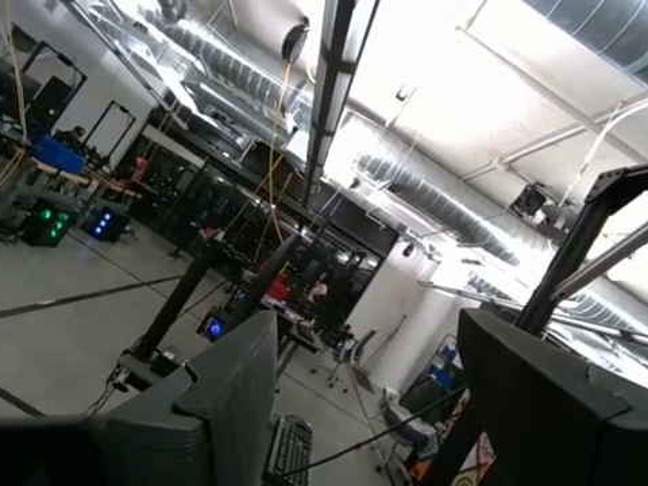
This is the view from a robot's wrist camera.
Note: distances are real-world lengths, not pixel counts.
<question>need distance pixel (370, 253) to pixel (546, 168)</question>
<answer>The Euclidean distance from pixel (370, 253) to pixel (546, 168) measures 263 cm.</answer>
<question>How much distance separates the camera from pixel (531, 161)?</question>
<answer>Pixel (531, 161) sits 367 cm from the camera.</answer>
<question>How far back from the lens is pixel (370, 253)?</question>
<answer>The camera sees pixel (370, 253) at a depth of 582 cm.</answer>
<question>Pixel (272, 110) is less than 300 cm from camera, true? Write 1 for yes and 0 for no.</question>
<answer>0</answer>
<question>distance camera pixel (411, 205)</question>
<answer>From where the picture was taken, pixel (411, 205) is about 518 cm away.</answer>
<question>In three-dimensional space, how far apart are pixel (27, 199) and pixel (531, 161)?</question>
<answer>Pixel (531, 161) lies at a distance from pixel (27, 199) of about 472 cm.</answer>
<question>depth check: pixel (546, 168) vs pixel (27, 199), which is farther</question>
<answer>Out of pixel (546, 168) and pixel (27, 199), the one further from the camera is pixel (27, 199).</answer>
